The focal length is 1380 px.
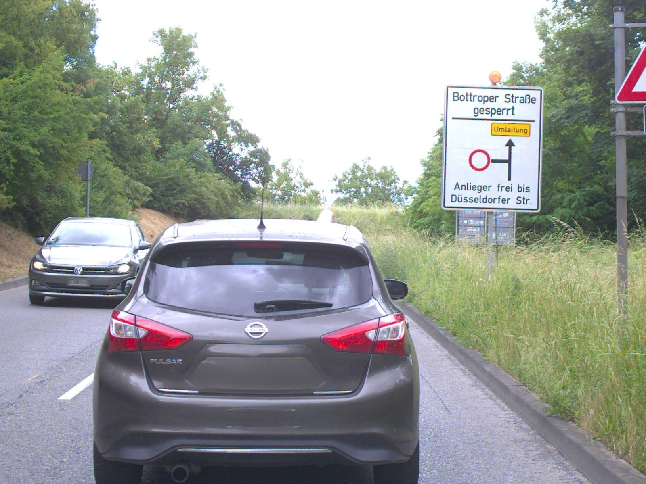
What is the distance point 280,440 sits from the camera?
270 inches

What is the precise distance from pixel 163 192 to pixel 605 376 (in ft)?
205

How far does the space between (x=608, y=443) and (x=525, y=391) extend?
2.97 metres

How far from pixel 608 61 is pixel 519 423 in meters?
22.0

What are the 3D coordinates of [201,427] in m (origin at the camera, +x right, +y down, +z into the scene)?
(-0.60, 0.91, 6.83)

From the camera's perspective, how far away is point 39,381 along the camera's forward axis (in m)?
12.8

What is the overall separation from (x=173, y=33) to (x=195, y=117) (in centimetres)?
571

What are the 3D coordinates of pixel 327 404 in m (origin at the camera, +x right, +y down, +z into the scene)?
(0.02, 0.81, 6.92)

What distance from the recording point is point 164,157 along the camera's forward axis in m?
71.1

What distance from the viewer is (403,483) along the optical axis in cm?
736

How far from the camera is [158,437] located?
6864 millimetres

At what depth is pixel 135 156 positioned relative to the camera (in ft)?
196

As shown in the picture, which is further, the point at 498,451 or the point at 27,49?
the point at 27,49

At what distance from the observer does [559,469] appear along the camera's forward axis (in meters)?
8.53

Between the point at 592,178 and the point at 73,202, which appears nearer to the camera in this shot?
the point at 592,178

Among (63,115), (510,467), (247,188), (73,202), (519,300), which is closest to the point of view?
(510,467)

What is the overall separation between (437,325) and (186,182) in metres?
52.7

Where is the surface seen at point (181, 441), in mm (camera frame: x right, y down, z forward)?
(-698, 979, 6820)

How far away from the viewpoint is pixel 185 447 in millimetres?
6837

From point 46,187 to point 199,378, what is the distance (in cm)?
2869

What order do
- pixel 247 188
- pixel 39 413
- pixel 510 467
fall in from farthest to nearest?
pixel 247 188 → pixel 39 413 → pixel 510 467

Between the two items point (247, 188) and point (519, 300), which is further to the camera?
point (247, 188)

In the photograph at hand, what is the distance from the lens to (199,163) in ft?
242
